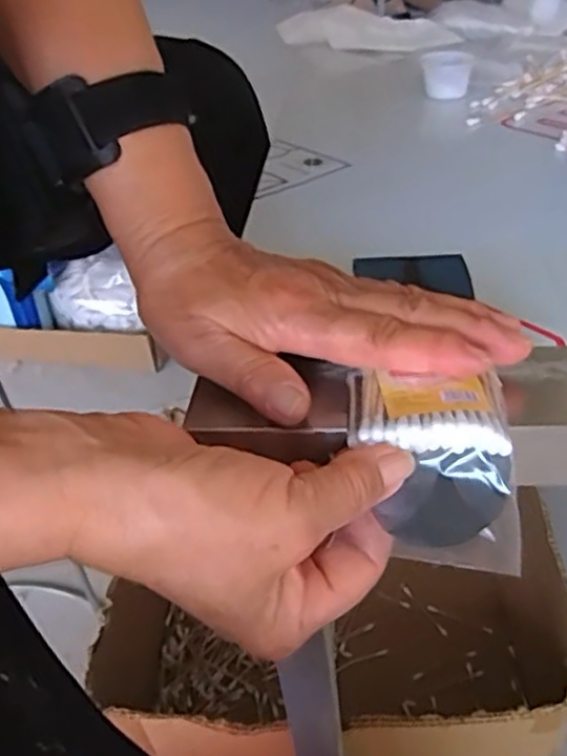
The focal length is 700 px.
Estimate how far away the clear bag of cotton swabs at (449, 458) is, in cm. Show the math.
Opposite edges: (487, 374), (486, 572)
Physical size ≈ 7.4 cm
Size in pixels = √((487 − 486)² + (572 − 374)²) = 198 px
Depth = focal length × physical size / size in pixels = 700 × 7.4 / 198 = 26.2 cm
